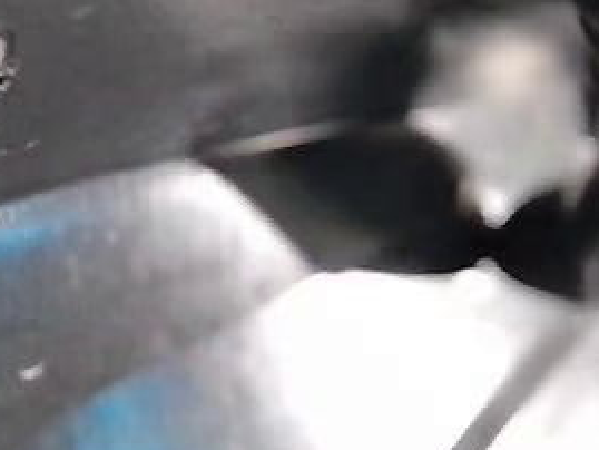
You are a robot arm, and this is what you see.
What's the distance from my viewpoint to pixel x=114, y=150? Tell me briefly. Pixel x=114, y=150 sits about 7.5 cm away.
what is distance between pixel x=114, y=150 and pixel x=183, y=30
Tell me briefly. It's about 1.6 cm.
How far away from the viewer does pixel x=7, y=67 sit? Tell me briefly. Roughly 6.2 cm from the viewpoint.
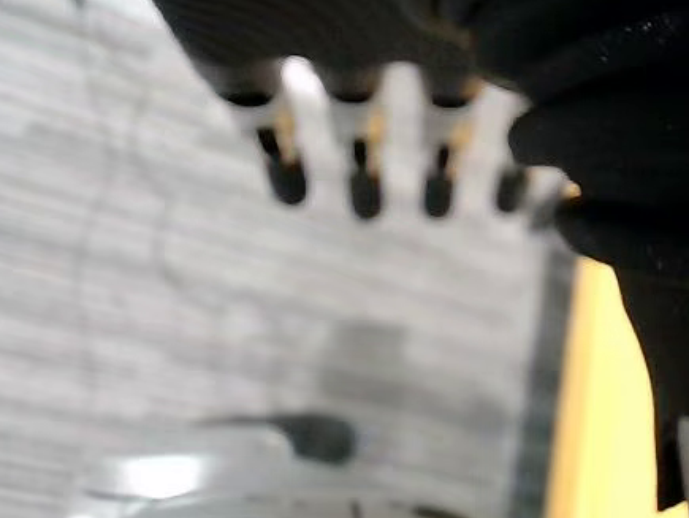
What's the distance from my viewpoint to pixel x=411, y=263? Tell me briefly. Pixel x=411, y=263 sits about 63.8 cm away.
what is distance between pixel x=441, y=374 and pixel x=449, y=472
Tell me briefly. It's about 12.2 cm.
How far away from the viewer does pixel x=252, y=330 sit? Tell me briefly. Roughly 57.1 cm from the viewpoint.
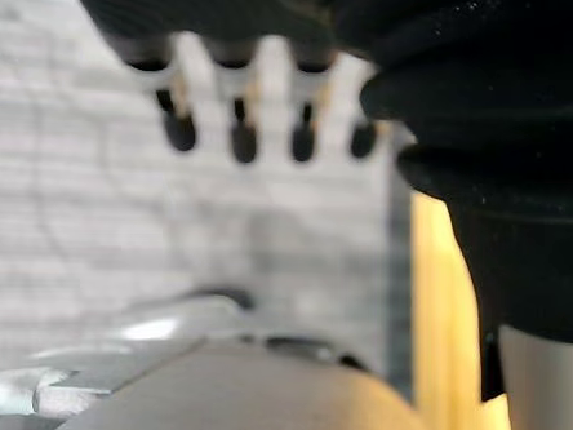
What's the distance from my viewpoint to pixel x=414, y=153? Tell me briefly. Pixel x=414, y=153 sits about 7.9 cm away.
what is distance between pixel x=146, y=293 and pixel x=249, y=367
Tell me briefly. It's about 45.0 cm.
How far away from the viewer does pixel x=249, y=367 sit? Tell me briefly. Roughly 12.6 cm from the viewpoint.
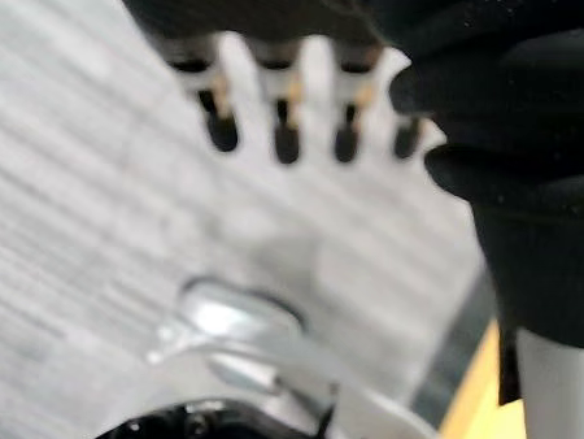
What's the distance from my viewpoint to pixel x=226, y=163? Tell me briefly. Pixel x=226, y=163 sits about 59.8 cm away.
what is distance between pixel x=401, y=392 and pixel x=351, y=355
Tell me briefly. It's about 10.6 cm.
How far away from the viewer does pixel x=351, y=355 sit? Tell me briefly. Roughly 60.5 cm from the viewpoint.
